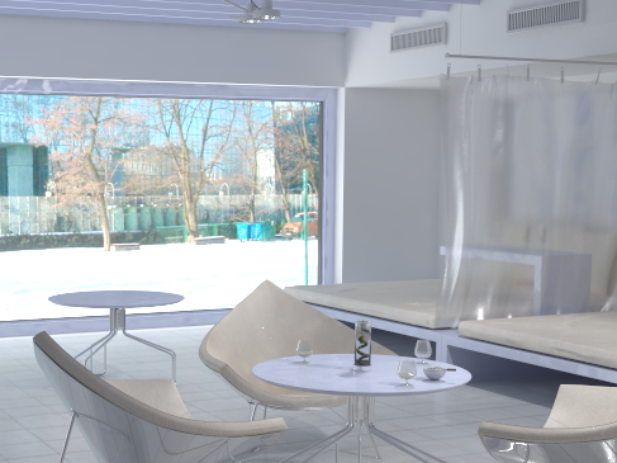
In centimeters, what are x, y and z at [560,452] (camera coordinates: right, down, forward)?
(80, 70, 366)

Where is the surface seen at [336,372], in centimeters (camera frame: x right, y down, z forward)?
(10, 53, 428)

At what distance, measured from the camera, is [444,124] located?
693 cm

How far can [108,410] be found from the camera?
3.58 meters

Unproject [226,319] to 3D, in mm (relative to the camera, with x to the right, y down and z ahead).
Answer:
(-394, 418, 5360)

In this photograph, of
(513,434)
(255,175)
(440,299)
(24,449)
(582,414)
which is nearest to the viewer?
(513,434)

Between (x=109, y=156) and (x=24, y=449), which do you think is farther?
(x=109, y=156)

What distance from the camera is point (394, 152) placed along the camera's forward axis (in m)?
10.1

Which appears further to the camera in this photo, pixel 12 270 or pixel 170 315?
pixel 12 270

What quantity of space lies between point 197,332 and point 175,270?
7.16 feet

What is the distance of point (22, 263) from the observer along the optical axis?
10.3 m

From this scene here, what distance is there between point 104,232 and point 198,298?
120cm

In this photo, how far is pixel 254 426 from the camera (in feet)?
12.0

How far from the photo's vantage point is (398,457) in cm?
514

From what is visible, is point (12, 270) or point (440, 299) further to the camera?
point (12, 270)

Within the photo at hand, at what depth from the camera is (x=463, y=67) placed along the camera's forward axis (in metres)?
8.42

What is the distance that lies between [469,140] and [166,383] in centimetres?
317

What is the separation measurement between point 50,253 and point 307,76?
2.93m

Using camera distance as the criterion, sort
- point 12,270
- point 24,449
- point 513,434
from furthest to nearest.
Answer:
1. point 12,270
2. point 24,449
3. point 513,434

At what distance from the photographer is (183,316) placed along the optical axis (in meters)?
9.31

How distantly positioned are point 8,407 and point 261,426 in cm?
275

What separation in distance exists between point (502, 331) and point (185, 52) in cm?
386

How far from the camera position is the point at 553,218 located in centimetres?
729
